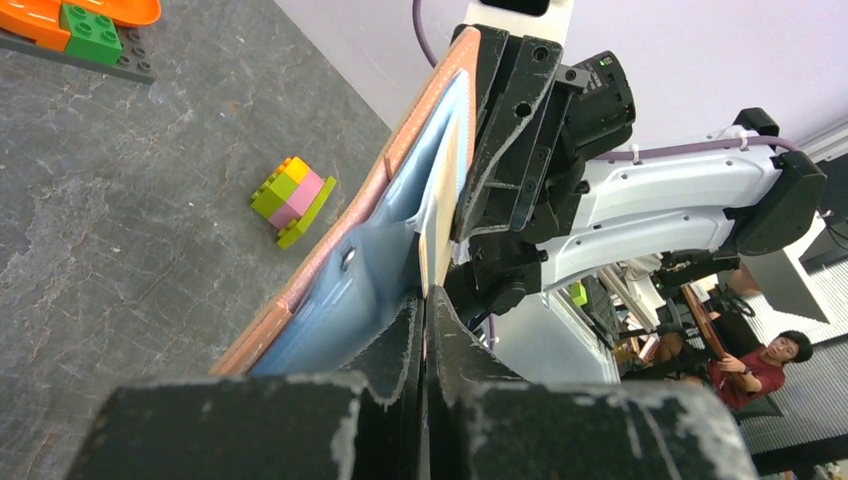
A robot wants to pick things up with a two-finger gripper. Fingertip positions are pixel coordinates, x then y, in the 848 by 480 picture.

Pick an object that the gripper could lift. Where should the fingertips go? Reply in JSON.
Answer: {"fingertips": [[255, 173], [315, 225]]}

